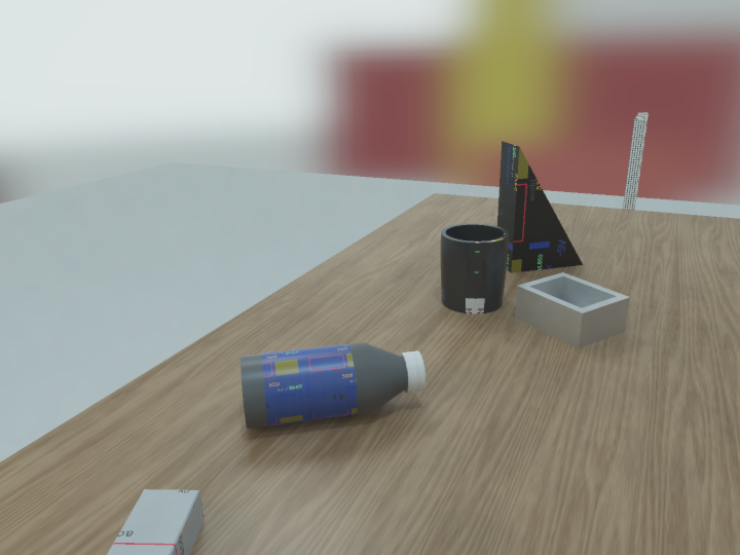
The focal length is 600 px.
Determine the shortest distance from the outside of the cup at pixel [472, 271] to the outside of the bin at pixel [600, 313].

2 cm

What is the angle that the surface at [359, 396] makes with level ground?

89 degrees

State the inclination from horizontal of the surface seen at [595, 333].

90 degrees

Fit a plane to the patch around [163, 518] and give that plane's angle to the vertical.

90 degrees

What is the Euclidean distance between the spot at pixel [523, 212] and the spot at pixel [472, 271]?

15 cm

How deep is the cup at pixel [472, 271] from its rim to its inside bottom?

7 cm

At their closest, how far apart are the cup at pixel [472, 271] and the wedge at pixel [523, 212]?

7 cm

